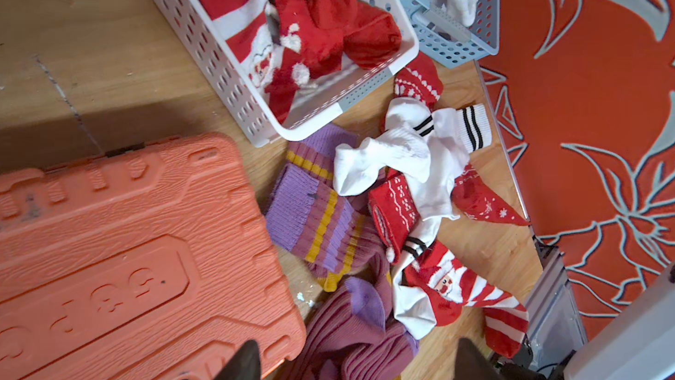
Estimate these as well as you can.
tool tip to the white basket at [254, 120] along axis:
7.9 inches
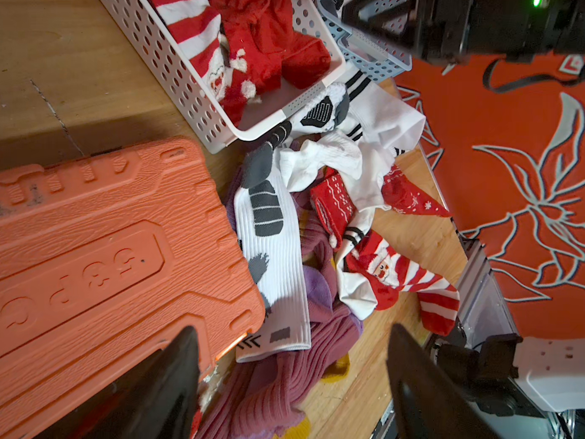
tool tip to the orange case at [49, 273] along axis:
3.2 inches
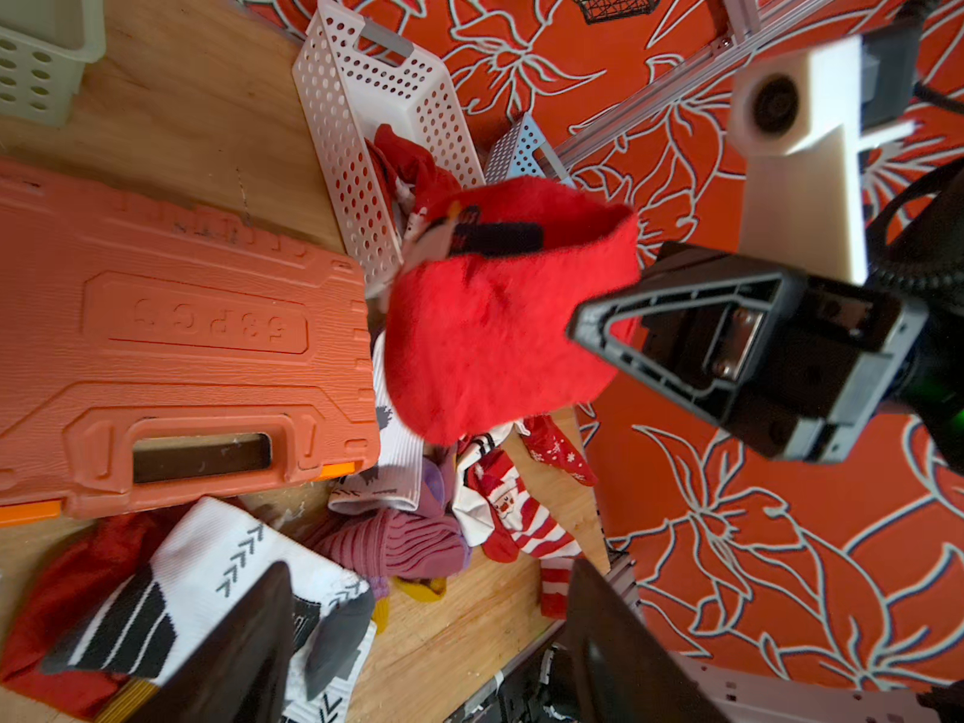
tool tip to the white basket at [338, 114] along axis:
16.2 inches
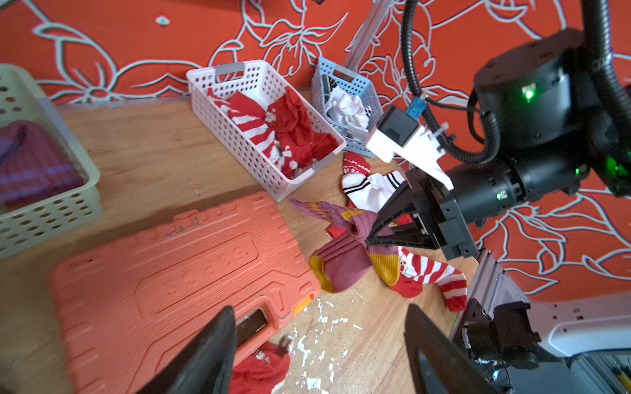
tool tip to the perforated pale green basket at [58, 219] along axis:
6.3 inches
